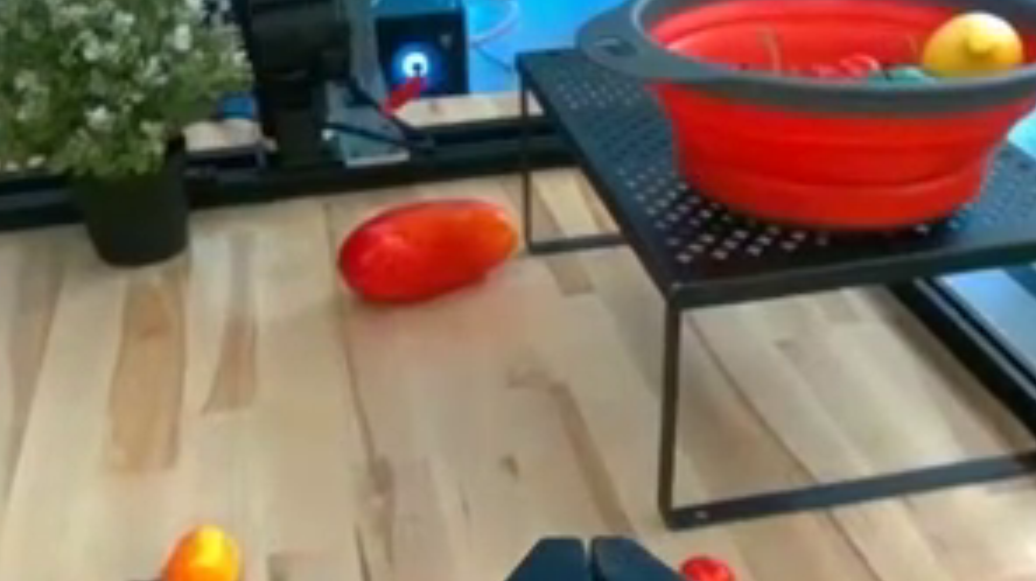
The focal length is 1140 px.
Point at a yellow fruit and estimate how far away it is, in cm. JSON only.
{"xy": [960, 50], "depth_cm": 49.9}
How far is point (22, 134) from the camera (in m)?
0.68
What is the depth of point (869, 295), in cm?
73.0
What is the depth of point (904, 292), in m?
0.72
